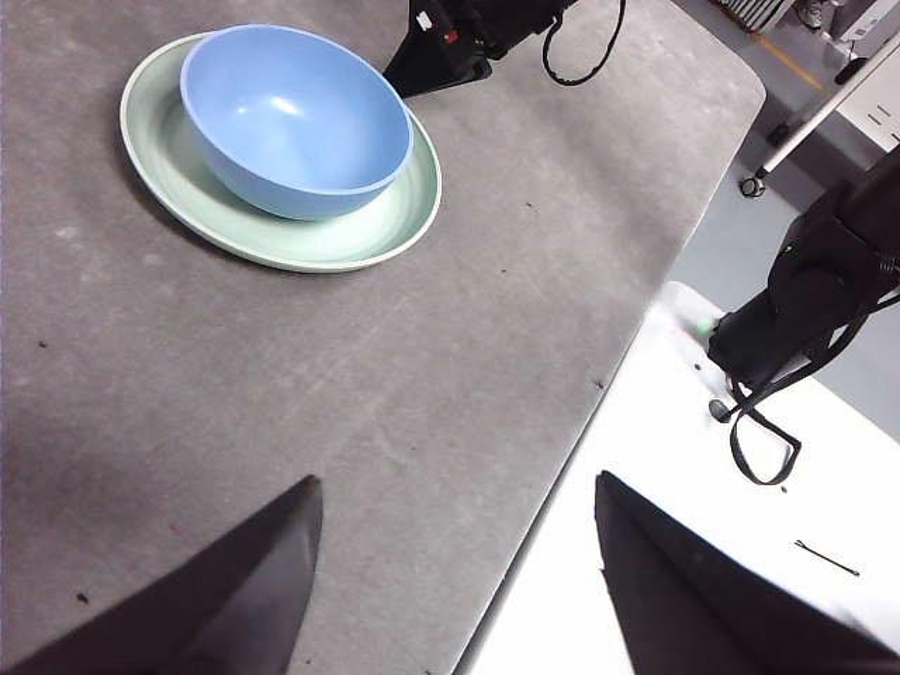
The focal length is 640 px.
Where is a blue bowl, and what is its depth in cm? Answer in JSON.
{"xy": [304, 130], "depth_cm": 44.8}
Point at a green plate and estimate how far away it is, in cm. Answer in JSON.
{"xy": [370, 235], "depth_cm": 42.7}
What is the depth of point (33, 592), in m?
0.260
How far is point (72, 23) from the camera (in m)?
0.417
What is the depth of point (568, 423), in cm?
42.1
